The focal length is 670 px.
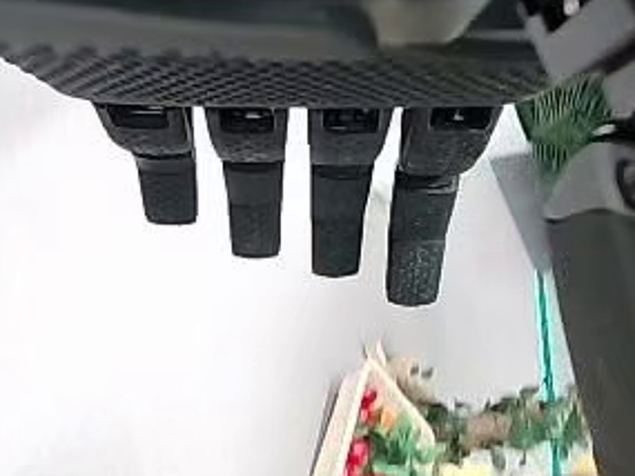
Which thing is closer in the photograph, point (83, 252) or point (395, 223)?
point (395, 223)

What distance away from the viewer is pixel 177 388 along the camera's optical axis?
0.954 metres

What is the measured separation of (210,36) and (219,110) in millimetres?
53

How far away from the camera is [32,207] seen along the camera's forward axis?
835mm

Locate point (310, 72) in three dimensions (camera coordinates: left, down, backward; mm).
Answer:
(1, -20, -83)

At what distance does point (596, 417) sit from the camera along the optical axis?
0.082 metres

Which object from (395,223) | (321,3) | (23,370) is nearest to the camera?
(321,3)

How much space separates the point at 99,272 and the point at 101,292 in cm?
3.0

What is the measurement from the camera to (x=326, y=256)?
7.73 inches

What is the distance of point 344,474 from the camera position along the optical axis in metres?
1.163

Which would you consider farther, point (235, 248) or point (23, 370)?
point (23, 370)

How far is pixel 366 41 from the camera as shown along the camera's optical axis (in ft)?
0.209

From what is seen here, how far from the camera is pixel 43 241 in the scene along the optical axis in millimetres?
831

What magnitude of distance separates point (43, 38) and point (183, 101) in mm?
35

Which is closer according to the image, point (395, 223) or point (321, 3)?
point (321, 3)

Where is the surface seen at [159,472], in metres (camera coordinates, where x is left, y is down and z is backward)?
(0.213, 0.317, -0.869)

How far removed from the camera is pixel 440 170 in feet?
0.488

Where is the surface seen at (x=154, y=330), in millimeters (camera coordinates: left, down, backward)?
(236, 134, -954)

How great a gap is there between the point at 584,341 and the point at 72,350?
2.685ft

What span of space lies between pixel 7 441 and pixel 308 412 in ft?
2.146

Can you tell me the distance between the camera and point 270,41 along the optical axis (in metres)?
0.064

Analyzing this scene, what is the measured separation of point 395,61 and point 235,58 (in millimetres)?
18

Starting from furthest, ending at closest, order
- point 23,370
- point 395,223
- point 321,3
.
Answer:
point 23,370 > point 395,223 > point 321,3
